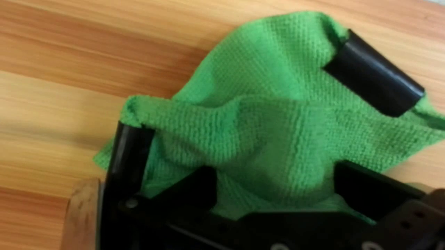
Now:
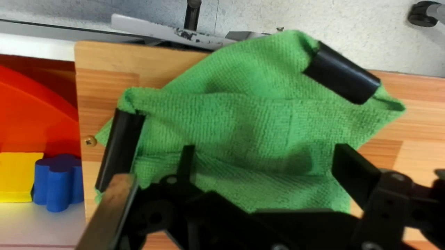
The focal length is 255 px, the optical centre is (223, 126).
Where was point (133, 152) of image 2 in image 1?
moved
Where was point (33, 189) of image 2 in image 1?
out of view
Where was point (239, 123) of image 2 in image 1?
moved
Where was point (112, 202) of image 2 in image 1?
on the gripper
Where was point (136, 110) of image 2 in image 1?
moved
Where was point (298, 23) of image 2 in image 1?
hidden
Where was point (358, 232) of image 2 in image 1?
on the gripper
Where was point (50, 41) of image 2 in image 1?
out of view
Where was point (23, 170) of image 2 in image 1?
out of view
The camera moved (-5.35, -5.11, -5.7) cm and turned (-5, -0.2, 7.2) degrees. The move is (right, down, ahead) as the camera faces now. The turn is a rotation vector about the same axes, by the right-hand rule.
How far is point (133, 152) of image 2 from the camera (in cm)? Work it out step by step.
In image 1: it moved, so can't triangulate
Depth ≈ 14.8 cm
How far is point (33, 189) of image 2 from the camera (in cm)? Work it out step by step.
In image 1: out of view, so can't triangulate
Depth ≈ 25.2 cm
